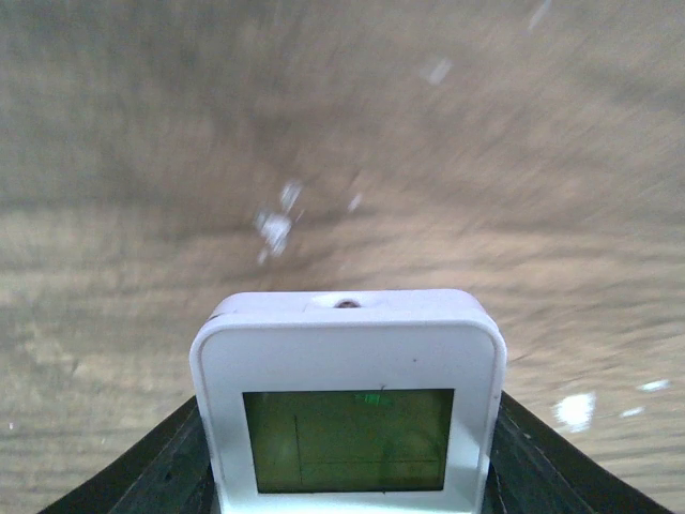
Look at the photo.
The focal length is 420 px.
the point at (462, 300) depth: 0.081 meters
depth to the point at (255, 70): 0.156 meters
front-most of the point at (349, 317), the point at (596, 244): The point at (349, 317)
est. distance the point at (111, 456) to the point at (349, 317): 0.148 meters
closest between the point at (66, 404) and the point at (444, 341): The point at (444, 341)
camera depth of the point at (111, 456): 0.165 meters
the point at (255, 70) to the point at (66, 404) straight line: 0.146 meters
